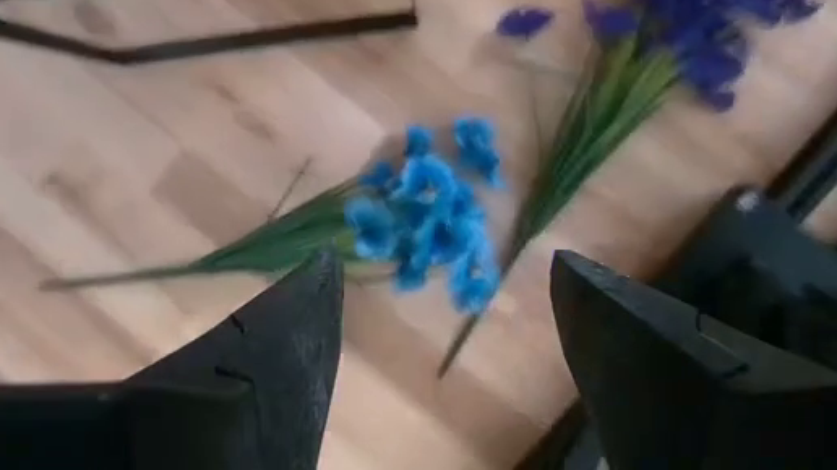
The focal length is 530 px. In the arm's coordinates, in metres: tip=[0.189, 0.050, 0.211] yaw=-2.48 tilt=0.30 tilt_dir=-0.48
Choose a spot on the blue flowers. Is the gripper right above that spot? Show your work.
Blue flowers: pixel (429, 217)
Spot straight below the gripper: (468, 188)
Error right in the picture ≈ -0.020 m
Error up in the picture ≈ -0.012 m
Picture right, in the arm's axes = (cos(yaw), sin(yaw)) = (cos(-2.48), sin(-2.48)) = (-0.789, -0.614)
Picture up, in the arm's axes = (-sin(yaw), cos(yaw)) = (0.614, -0.789)
Move = error right × picture right + error up × picture up = -0.020 × (-0.789, -0.614) + (-0.012) × (0.614, -0.789) = (0.008, 0.022) m
New position = tip + move = (0.189, 0.050) + (0.008, 0.022) = (0.197, 0.072) m
Distance to move = √(0.008² + 0.022²) = 0.023 m
Lined up (within 0.02 m)? 0.023 ≥ 0.02, so no
